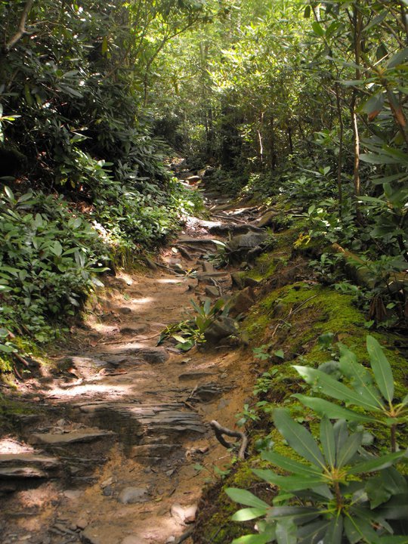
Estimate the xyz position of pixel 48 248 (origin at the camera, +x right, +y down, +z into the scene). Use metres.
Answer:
(-1.92, -0.29, 5.20)

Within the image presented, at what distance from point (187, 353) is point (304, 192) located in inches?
162

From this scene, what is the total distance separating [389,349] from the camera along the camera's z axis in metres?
2.77

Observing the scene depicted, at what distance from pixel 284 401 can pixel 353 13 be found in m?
3.72

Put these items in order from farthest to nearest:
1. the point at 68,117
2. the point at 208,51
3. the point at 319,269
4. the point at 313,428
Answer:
the point at 208,51
the point at 68,117
the point at 319,269
the point at 313,428

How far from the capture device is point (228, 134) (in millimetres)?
18328

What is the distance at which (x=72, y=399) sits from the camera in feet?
12.0

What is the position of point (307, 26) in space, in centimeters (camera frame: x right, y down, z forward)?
(260, -616, 1054)

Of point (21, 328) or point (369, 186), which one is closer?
point (21, 328)

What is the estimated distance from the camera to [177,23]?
31.2 ft

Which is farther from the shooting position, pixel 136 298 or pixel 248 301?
pixel 136 298

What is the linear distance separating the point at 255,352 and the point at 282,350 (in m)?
0.41

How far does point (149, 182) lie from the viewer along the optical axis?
10219 millimetres

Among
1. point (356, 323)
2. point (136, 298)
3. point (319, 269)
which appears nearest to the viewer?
point (356, 323)

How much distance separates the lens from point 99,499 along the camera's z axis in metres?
2.62

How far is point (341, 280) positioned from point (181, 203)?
717 cm

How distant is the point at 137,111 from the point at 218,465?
28.3 ft

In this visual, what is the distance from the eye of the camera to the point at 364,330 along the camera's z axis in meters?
3.01

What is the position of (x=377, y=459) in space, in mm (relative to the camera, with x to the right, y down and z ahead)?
(426, 461, 1033)

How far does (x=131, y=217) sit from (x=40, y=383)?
4391 mm

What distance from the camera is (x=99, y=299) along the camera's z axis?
5891mm

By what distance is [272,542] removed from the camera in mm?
1426

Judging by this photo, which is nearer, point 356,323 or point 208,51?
point 356,323
